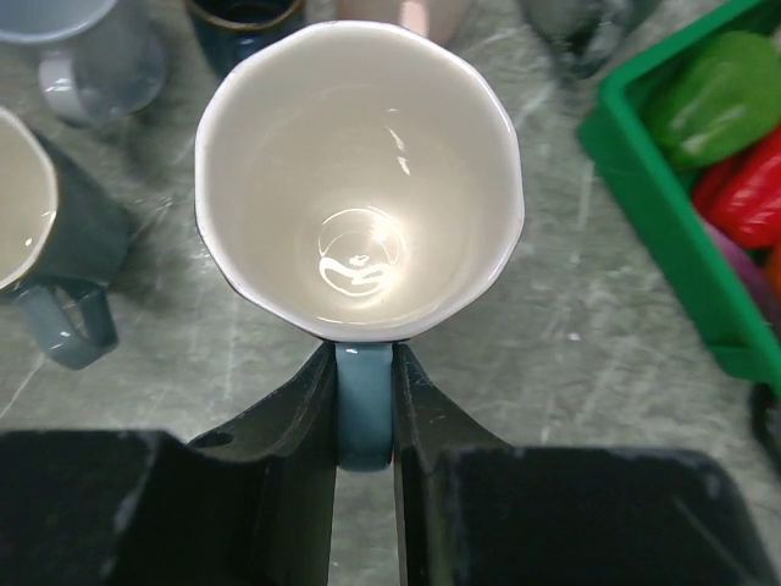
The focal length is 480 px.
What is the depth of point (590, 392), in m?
0.334
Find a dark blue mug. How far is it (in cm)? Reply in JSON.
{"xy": [234, 29], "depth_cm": 23.4}
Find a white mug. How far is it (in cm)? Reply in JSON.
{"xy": [359, 189], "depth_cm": 14.0}
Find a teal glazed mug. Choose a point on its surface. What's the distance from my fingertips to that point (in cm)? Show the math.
Where the fingertips would meet: at (369, 353), depth ~ 14.9 cm
Teal glazed mug: at (64, 232), depth ~ 19.2 cm
Ahead = object depth - fingertip depth = 19.2 - 14.9 = 4.3 cm
Right of the fingertips ~ -12.6 cm
Down from the fingertips ~ -4.4 cm
Total distance = sqrt(ahead**2 + right**2 + down**2) = sqrt(4.3**2 + (-12.6)**2 + (-4.4)**2) = 14.0 cm
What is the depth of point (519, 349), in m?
0.328
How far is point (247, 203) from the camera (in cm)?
11.8
